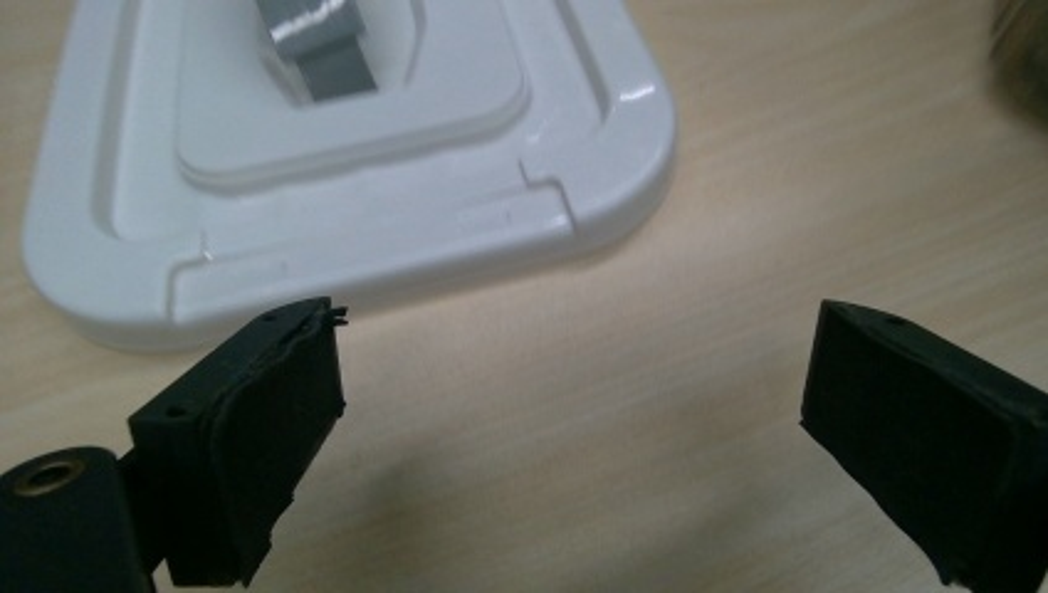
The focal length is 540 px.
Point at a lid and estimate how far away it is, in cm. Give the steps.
Pixel: (371, 233)
Opposite edges: (35, 175), (668, 175)
Span in pixels = 668 - 35 = 633 px
Physical span ≈ 17.0 cm
Distance from the camera = focal length * physical span / span in pixels = 540 * 17.0 / 633 = 14.5 cm
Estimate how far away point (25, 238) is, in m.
0.14
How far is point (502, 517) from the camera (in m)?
0.11
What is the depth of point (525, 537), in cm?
10.6
